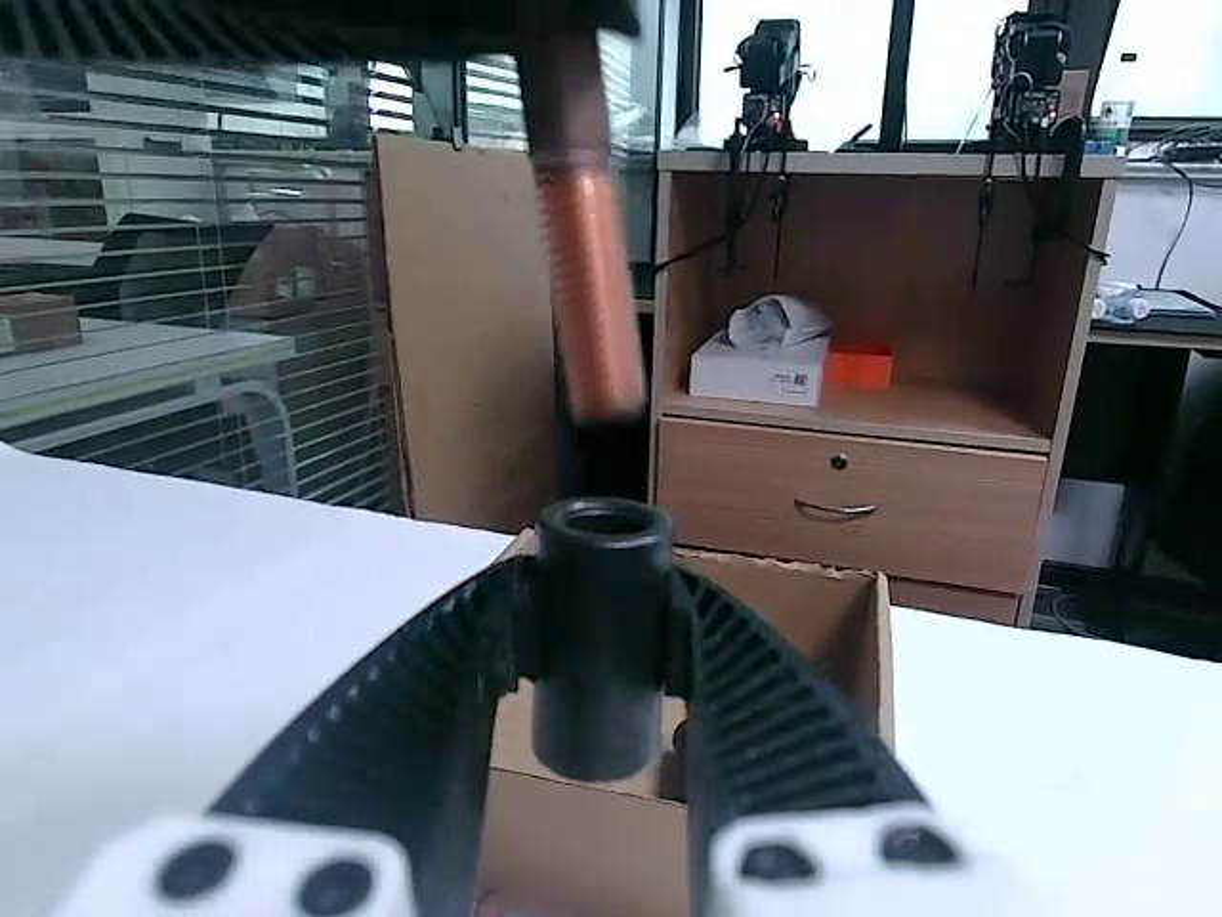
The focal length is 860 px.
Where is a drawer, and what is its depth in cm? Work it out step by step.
Position in the image: (930, 514)
Edge pixels: (656, 486), (1034, 525)
Size in the image = √((1034 − 656)² + (525 − 486)²) = 380 px
Physical size ≈ 39.5 cm
Distance = focal length × physical size / size in the image = 860 × 39.5 / 380 = 89.4 cm
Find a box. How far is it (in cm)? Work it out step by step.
Position in the image: (774, 377)
Edge pixels: (692, 367), (822, 371)
Size in the image = √((822 − 692)² + (371 − 367)²) = 130 px
Physical size ≈ 14.9 cm
Distance = focal length × physical size / size in the image = 860 × 14.9 / 130 = 98.6 cm
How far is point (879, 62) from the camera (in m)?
1.283
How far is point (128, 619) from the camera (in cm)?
38.4
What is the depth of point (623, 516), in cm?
13.4
